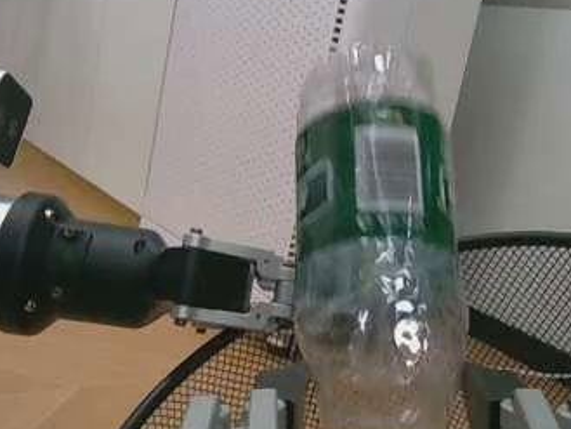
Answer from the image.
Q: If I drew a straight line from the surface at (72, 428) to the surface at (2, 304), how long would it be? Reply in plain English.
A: Estimated: 0.58 m.
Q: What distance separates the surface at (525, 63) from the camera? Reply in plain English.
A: The camera is 1.33 m from the surface at (525, 63).
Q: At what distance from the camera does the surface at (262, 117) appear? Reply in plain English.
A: It's 1.14 m away.
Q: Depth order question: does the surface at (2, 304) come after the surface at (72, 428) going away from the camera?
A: no
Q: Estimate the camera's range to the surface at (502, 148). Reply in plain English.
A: 1.37 m, roughly.
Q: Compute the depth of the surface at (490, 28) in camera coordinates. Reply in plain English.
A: 1.41 m from the camera.
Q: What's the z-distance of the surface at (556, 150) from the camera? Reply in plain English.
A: Estimated at 1.27 m.
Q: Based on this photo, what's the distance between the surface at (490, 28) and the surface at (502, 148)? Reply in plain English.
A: 0.26 m or so.
